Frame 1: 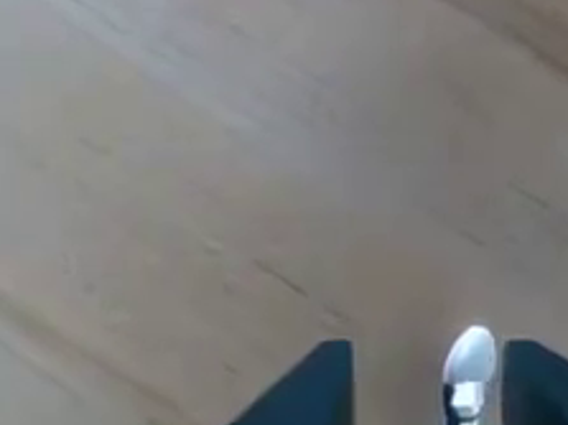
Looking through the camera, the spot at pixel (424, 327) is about 13 centimetres away.
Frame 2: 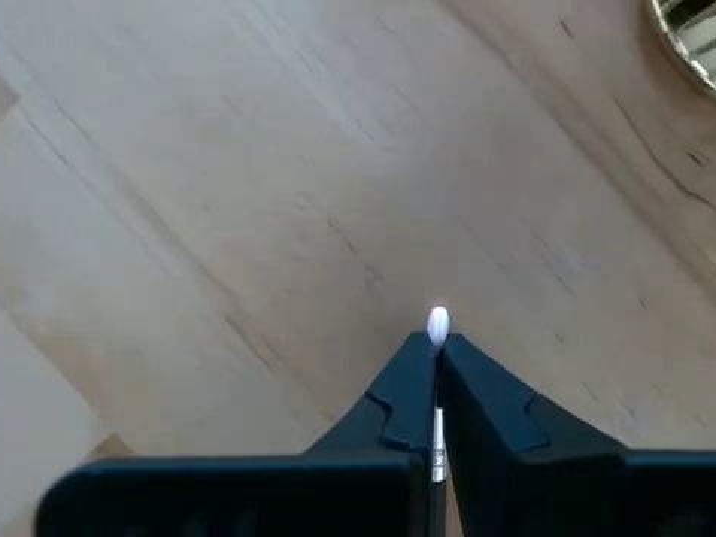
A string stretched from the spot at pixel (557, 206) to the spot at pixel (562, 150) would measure 1 centimetre.
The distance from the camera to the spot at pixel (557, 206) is 8 centimetres.
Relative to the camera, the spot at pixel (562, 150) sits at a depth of 8 centimetres.
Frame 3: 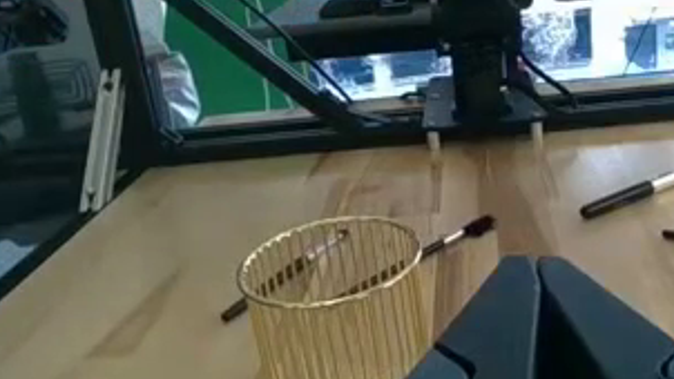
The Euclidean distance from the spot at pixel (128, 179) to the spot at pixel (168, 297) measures 28 centimetres.
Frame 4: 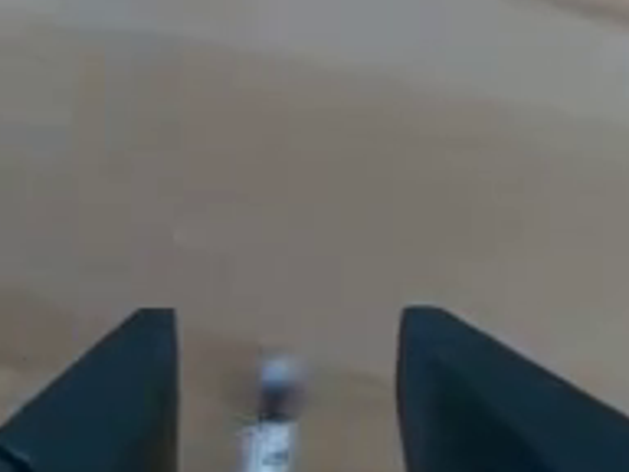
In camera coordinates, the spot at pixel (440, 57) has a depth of 13 centimetres.
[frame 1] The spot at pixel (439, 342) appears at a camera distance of 13 centimetres.
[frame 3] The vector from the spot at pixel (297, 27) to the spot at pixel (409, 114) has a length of 45 centimetres.
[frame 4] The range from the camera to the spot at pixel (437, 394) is 9 centimetres.
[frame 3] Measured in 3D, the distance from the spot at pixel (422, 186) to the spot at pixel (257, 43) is 24 centimetres.
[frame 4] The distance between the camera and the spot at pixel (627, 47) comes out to 14 centimetres.
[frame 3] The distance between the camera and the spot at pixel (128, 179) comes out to 79 centimetres.
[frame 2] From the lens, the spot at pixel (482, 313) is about 9 centimetres away.
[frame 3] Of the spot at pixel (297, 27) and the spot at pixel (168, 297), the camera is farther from the spot at pixel (297, 27).
